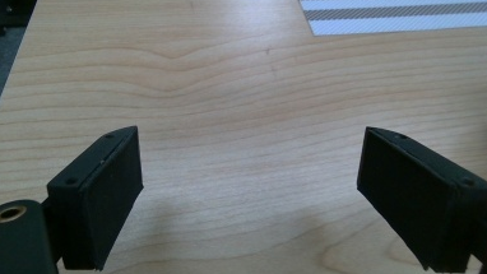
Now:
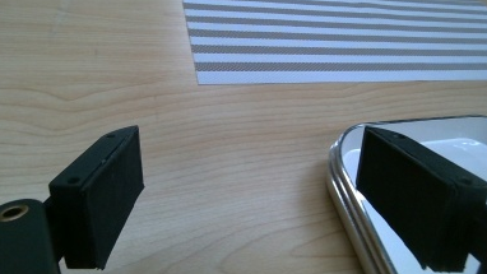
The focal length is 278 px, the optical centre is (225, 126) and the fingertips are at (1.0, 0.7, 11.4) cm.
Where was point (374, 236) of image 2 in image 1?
out of view
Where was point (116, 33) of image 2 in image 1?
out of view
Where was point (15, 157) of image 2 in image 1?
[131, 121]
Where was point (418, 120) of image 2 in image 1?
out of view
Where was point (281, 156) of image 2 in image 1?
[434, 118]
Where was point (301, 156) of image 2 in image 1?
[460, 118]
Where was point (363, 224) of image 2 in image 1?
out of view
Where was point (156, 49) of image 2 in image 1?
out of view
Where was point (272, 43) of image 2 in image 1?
out of view
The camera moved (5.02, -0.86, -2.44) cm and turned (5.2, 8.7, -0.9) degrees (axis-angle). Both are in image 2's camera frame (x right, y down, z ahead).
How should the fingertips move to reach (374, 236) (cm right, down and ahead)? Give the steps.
Same point in image 1: out of view, so can't triangulate
Depth ≈ 13.1 cm
Right of the camera = (x - centre x) · depth / focal length = (374 - 225) · 13.1 / 278 = 7.0 cm
Down from the camera = (y - centre y) · depth / focal length = (236 - 126) · 13.1 / 278 = 5.2 cm
Offset = (right, down, depth) - fingertips = (7.0, 5.2, 13.1) - (1.0, 0.7, 11.4) = (6.0, 4.5, 1.7) cm
Would the fingertips close on that exact spot? no
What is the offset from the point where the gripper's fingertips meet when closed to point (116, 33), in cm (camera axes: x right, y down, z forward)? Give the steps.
Same point in image 1: out of view, so can't triangulate
Depth ≈ 23.3 cm
Right of the camera = (x - centre x) · depth / focal length = (116 - 225) · 23.3 / 278 = -9.1 cm
Down from the camera = (y - centre y) · depth / focal length = (33 - 126) · 23.3 / 278 = -7.8 cm
Offset = (right, down, depth) - fingertips = (-9.1, -7.8, 23.3) - (1.0, 0.7, 11.4) = (-10.1, -8.5, 11.9) cm
Would the fingertips close on that exact spot? no
